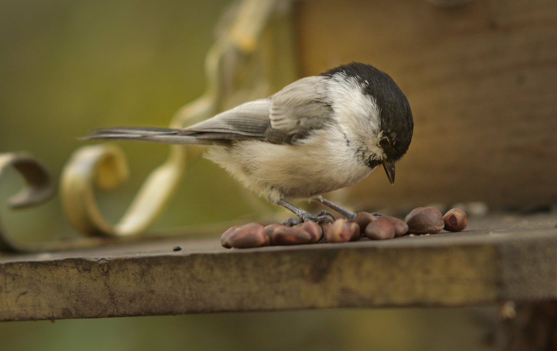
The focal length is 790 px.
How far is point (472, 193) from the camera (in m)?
0.365
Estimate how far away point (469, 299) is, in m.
0.193
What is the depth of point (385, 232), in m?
0.229
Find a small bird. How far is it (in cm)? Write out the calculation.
Location: (303, 136)
Endpoints: (82, 138), (412, 124)
Size in pixels = sqrt((412 - 82)^2 + (138 - 124)^2) = 330 px
True size: about 11.3 cm
Distance = focal length * true size / size in pixels = 790 * 11.3 / 330 = 27.1 cm
